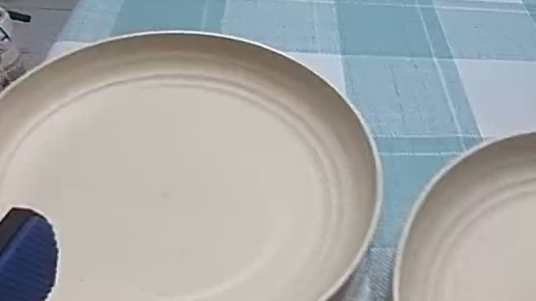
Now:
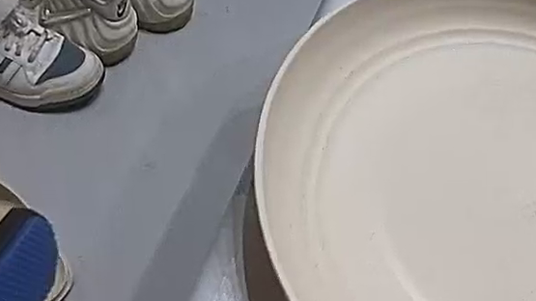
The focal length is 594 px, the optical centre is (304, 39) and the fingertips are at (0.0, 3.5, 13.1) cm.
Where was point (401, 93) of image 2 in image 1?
[65, 135]
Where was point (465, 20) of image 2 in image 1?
[117, 74]
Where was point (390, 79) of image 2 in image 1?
[53, 131]
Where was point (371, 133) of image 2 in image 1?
[42, 167]
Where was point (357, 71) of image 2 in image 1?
[31, 131]
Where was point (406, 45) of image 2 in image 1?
[69, 103]
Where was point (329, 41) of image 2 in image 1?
[4, 114]
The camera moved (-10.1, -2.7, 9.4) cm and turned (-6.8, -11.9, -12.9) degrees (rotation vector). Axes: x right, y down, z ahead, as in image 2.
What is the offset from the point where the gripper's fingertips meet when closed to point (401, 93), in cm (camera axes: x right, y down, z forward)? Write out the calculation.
Same point in image 1: (65, 135)
Lens distortion: too large to triangulate
Estimated depth ≈ 21.5 cm
Right of the camera = (x - centre x) · depth / focal length = (401 - 304) · 21.5 / 594 = 3.5 cm
Down from the camera = (y - centre y) · depth / focal length = (93 - 39) · 21.5 / 594 = 2.0 cm
From the fingertips = (right, down, depth) - fingertips = (3.5, 2.0, 21.5) - (0.0, 3.5, 13.1) = (3.5, -1.5, 8.4) cm
Between the fingers? no
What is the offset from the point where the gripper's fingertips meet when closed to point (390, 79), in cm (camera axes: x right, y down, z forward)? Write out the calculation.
Same point in image 1: (53, 131)
Lens distortion: too large to triangulate
Estimated depth ≈ 21.8 cm
Right of the camera = (x - centre x) · depth / focal length = (390 - 304) · 21.8 / 594 = 3.2 cm
Down from the camera = (y - centre y) · depth / focal length = (79 - 39) · 21.8 / 594 = 1.5 cm
From the fingertips = (right, down, depth) - fingertips = (3.2, 1.5, 21.8) - (0.0, 3.5, 13.1) = (3.2, -2.0, 8.7) cm
Between the fingers? no
